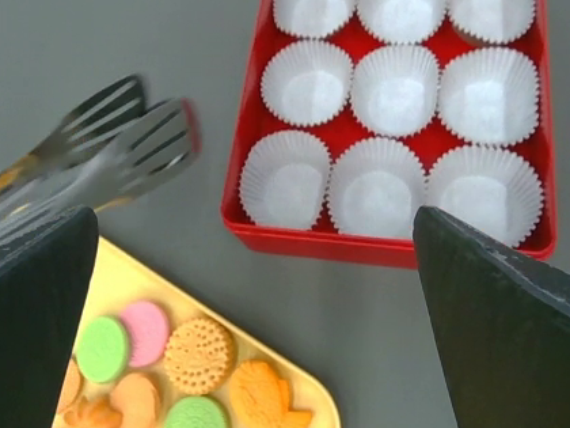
If the arm swaps the places of the green cookie at 102,348 and the orange cookie at 200,352, which way does the orange cookie at 200,352 travel in the image, right or left?
left
Suppose the green cookie at 102,348 gets towed away from the orange cookie at 200,352. Which side of the green cookie at 102,348 is at the back, left or right?
right
